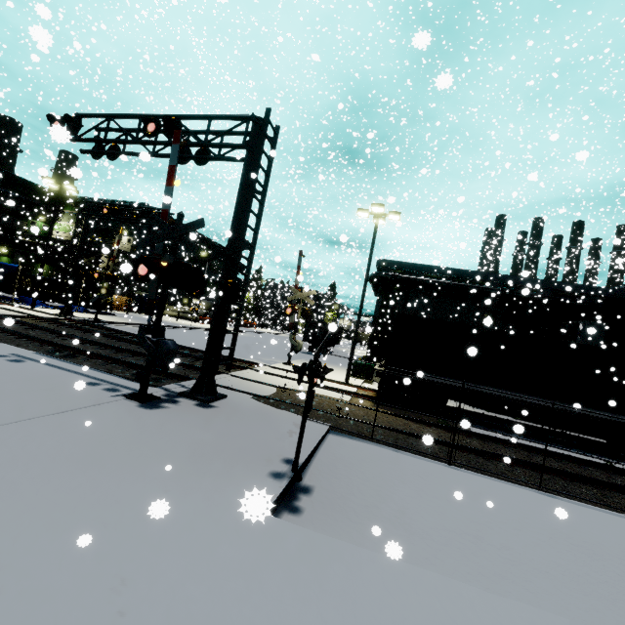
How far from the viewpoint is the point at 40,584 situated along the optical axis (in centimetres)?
285

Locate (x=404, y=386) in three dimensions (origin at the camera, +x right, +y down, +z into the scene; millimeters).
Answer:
(4058, 3242, 13742)

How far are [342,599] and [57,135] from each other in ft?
17.7

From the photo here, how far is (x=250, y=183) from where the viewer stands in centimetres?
942

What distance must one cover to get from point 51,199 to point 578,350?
62458 mm

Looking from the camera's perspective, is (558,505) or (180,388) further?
(180,388)

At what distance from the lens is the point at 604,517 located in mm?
6969

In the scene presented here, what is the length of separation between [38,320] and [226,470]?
2087cm

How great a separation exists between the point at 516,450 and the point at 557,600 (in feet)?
22.1

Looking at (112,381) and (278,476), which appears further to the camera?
(112,381)

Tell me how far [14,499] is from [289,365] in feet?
53.2

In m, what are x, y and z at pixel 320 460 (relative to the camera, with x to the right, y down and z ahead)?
(0.19, 3.44, 7.27)

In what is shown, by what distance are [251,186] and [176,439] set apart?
23.5 ft

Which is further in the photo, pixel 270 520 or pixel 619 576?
pixel 619 576

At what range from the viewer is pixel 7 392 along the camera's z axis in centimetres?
776

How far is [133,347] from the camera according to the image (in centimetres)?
1691

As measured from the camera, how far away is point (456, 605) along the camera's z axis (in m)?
3.49

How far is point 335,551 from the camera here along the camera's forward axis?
398cm

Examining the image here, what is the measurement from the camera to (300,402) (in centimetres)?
1095

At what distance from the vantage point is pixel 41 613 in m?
2.60

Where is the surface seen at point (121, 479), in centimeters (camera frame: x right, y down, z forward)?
(-283, 248, 463)

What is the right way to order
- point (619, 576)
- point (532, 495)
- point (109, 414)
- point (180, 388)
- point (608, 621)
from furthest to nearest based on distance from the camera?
1. point (180, 388)
2. point (532, 495)
3. point (109, 414)
4. point (619, 576)
5. point (608, 621)

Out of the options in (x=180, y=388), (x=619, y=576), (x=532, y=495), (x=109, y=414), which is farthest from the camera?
(x=180, y=388)
